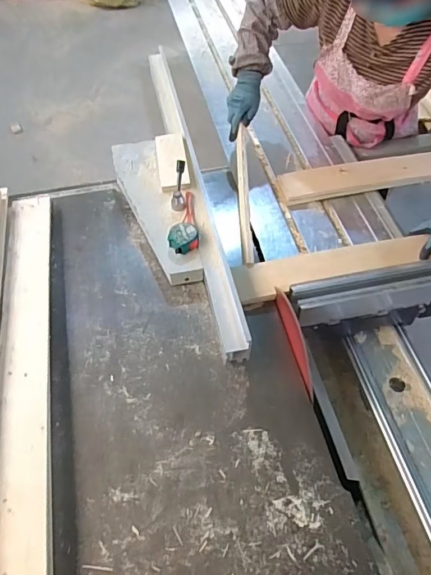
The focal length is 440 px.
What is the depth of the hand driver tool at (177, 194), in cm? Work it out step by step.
Opposite edges: (178, 160), (178, 211)
Actual size across the line of sight ~ 12.0 cm
Apparent size = 211 - 160 = 51 px
Distance from the camera = focal length * actual size / apparent size = 440 * 12.0 / 51 = 103.5 cm
